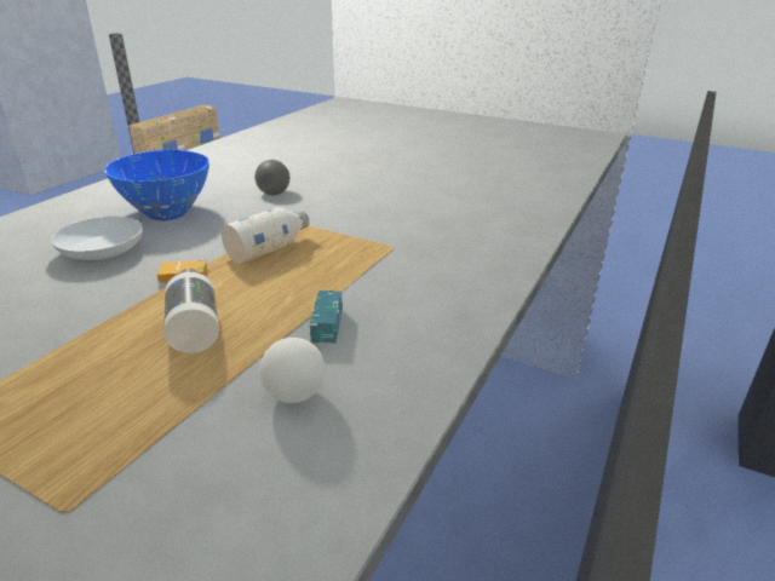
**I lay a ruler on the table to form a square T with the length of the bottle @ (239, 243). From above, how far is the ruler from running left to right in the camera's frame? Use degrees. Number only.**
43

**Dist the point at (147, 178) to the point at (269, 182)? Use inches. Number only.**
8.5

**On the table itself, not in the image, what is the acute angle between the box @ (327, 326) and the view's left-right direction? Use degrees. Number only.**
88

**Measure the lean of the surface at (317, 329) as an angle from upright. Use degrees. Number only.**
2

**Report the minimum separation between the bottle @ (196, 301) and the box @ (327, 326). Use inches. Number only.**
4.1

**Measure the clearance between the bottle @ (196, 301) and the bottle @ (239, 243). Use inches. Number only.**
3.4

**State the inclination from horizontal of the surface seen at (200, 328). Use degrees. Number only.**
90

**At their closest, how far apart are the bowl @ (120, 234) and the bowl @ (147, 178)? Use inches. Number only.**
1.3

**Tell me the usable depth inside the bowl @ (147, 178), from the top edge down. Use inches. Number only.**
3.3

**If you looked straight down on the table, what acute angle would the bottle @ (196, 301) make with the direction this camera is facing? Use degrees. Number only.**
18

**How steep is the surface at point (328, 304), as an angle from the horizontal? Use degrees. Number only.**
0

